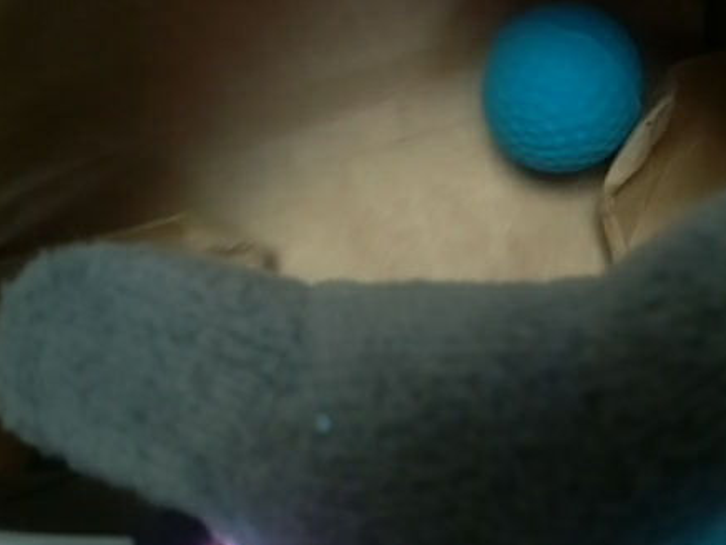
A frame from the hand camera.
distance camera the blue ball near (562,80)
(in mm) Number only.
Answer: 128
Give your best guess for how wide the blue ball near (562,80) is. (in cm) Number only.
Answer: 3.9
